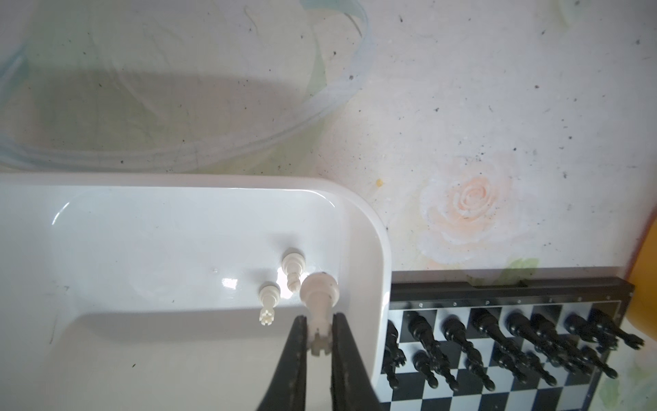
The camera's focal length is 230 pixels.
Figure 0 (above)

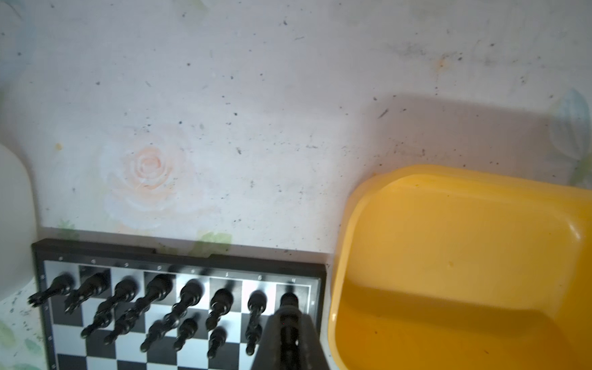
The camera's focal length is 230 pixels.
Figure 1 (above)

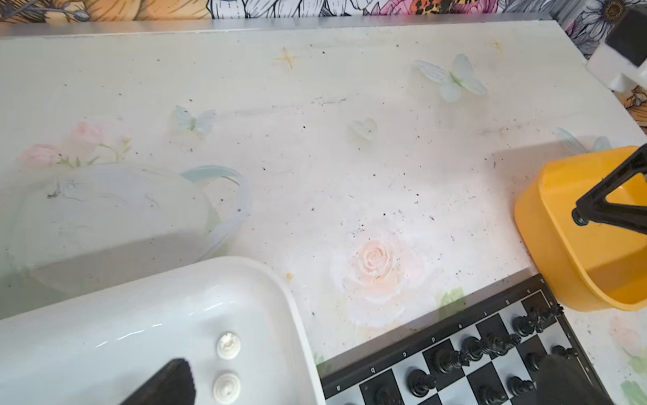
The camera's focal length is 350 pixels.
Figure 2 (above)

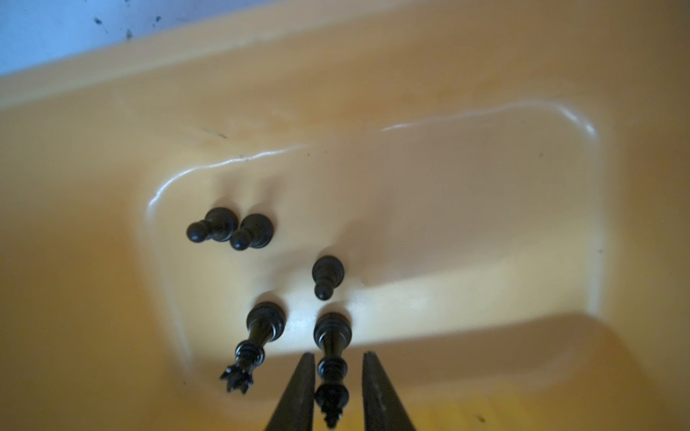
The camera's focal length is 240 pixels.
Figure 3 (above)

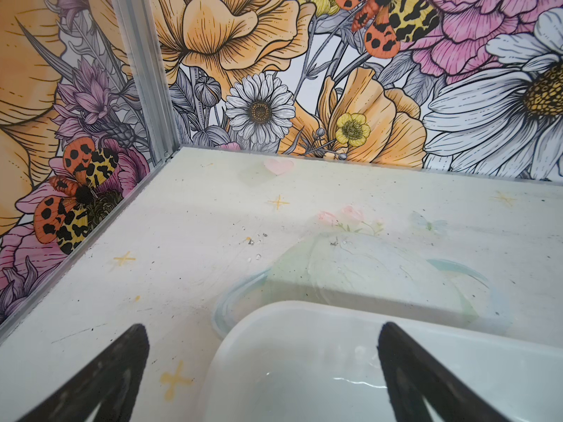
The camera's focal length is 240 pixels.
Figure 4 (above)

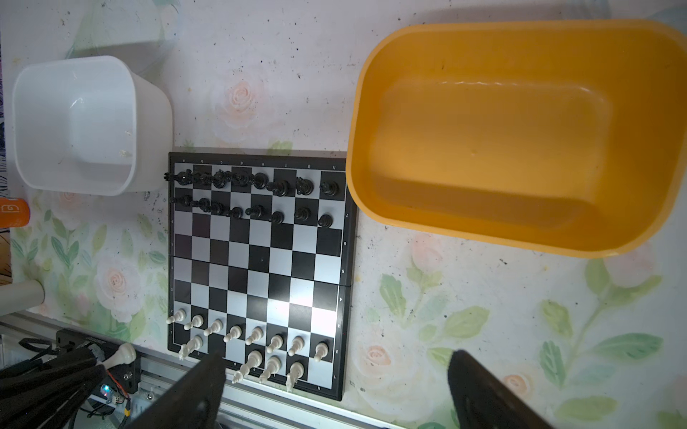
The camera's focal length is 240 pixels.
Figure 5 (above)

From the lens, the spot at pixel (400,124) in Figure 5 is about 27.4 cm away.
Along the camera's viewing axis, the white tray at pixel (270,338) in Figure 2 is 31.4 cm out.
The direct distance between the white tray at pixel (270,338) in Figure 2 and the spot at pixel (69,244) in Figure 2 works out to 18.2 cm.
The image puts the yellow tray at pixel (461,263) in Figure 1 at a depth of 22.0 cm.
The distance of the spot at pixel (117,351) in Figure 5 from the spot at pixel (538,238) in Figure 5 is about 62.1 cm.
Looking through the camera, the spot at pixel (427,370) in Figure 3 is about 13.2 cm away.
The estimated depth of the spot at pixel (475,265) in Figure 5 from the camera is 26.8 cm.
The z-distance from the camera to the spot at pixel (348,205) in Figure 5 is 28.4 cm.
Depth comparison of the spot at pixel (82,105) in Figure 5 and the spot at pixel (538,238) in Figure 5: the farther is the spot at pixel (82,105) in Figure 5.
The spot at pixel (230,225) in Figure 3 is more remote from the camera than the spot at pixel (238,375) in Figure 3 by 2.2 cm.
